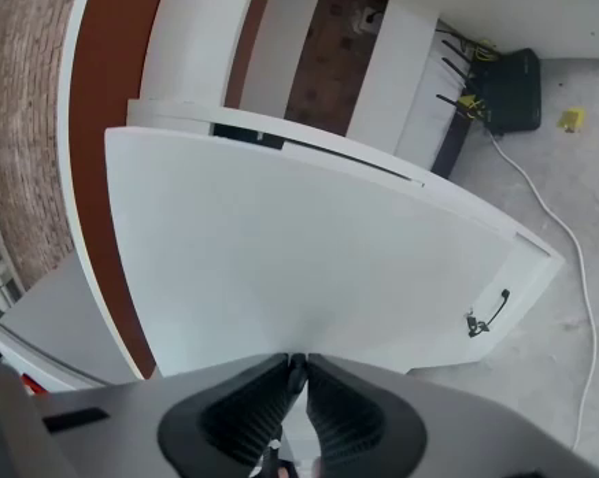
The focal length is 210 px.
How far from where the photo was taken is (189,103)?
0.133 meters

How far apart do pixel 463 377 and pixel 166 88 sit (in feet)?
2.502

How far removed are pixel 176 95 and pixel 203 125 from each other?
0.106 ft

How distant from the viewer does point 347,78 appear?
1.788ft

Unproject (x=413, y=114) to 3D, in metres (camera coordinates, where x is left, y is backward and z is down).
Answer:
(-0.331, -0.527, -0.374)

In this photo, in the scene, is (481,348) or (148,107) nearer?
(148,107)

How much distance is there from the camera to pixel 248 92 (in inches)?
20.46

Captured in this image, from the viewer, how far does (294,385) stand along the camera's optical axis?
0.091 m

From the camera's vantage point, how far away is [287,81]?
51.9cm

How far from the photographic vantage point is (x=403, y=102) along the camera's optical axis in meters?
0.490

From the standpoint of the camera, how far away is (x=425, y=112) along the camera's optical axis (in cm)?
52.9

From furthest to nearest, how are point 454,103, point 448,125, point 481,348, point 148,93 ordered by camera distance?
point 448,125, point 454,103, point 481,348, point 148,93

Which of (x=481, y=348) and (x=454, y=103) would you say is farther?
(x=454, y=103)

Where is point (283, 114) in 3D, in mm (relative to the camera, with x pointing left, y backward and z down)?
(48, -571, -368)

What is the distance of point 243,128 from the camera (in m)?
0.149

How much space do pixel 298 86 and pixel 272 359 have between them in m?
0.695

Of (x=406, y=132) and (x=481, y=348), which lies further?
(x=406, y=132)

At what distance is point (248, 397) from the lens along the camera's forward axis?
65mm

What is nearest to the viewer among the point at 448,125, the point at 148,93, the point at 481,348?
the point at 148,93

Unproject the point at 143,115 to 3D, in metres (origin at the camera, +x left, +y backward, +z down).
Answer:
(0.121, -0.129, -0.099)

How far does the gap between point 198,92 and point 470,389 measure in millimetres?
754

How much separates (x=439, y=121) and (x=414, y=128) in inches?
4.09

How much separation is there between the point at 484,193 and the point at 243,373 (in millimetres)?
757
